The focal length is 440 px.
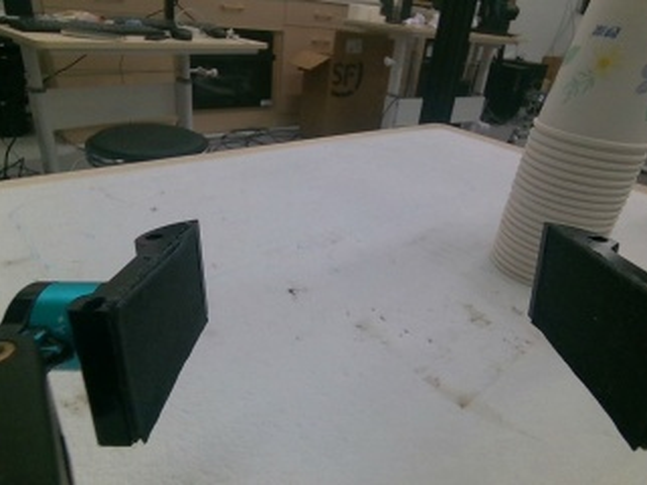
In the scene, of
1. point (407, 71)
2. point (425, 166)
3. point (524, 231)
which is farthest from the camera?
point (407, 71)

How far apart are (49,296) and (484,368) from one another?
0.696 feet

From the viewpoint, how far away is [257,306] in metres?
0.261

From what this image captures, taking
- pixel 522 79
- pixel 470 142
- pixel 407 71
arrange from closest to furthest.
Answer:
pixel 470 142 → pixel 407 71 → pixel 522 79

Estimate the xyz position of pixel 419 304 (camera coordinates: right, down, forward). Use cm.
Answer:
(6.1, 3.9, 27.8)

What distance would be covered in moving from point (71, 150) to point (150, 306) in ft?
7.002

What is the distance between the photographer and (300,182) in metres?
0.441

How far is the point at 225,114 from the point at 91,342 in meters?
2.801

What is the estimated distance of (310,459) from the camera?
0.177 meters

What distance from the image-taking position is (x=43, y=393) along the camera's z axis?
5.4cm

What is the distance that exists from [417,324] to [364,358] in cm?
4.7

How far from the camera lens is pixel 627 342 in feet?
0.240

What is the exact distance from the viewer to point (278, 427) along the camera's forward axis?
18.9 cm

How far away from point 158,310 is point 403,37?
2405 mm

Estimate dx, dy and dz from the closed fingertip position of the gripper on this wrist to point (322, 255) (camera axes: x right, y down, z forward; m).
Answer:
(-0.012, 0.002, 0.207)

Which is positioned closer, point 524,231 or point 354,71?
point 524,231

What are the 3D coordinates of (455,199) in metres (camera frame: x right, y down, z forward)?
(0.135, -0.044, 0.446)

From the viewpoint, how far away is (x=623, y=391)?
7.4cm

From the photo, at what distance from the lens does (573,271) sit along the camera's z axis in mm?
89

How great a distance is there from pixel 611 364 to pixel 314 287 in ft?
0.702

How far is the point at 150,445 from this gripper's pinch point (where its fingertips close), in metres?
0.126

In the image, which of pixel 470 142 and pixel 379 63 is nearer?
pixel 470 142

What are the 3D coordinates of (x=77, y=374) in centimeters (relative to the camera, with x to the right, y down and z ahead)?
(-11.4, 6.1, 20.4)

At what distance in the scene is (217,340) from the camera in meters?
0.232

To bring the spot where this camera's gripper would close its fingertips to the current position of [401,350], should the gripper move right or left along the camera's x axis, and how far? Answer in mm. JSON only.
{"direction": "right", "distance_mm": 31}

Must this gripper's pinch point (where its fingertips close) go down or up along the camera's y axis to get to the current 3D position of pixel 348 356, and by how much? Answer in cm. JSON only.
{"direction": "down", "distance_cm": 5.3}

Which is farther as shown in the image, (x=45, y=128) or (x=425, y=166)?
(x=45, y=128)
